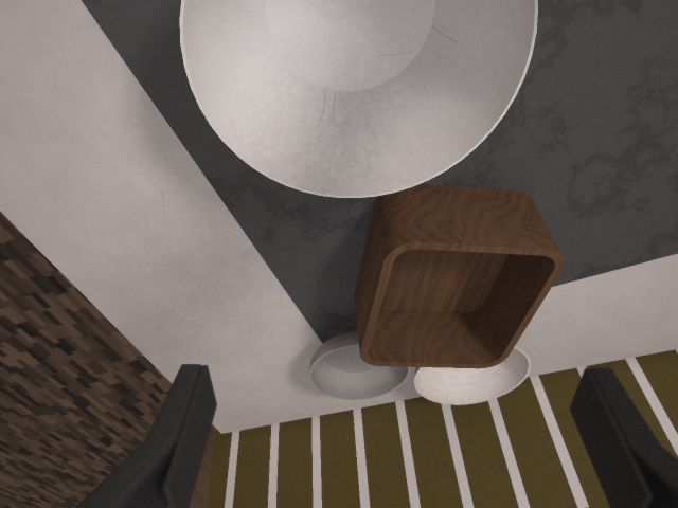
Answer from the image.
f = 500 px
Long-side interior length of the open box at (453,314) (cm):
15 cm
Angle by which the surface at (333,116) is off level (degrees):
58°
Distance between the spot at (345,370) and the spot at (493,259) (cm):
23 cm
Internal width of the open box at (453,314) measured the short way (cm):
13 cm
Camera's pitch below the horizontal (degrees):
45°
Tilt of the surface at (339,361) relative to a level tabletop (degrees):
0°
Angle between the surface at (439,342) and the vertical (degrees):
0°
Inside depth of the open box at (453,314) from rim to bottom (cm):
7 cm
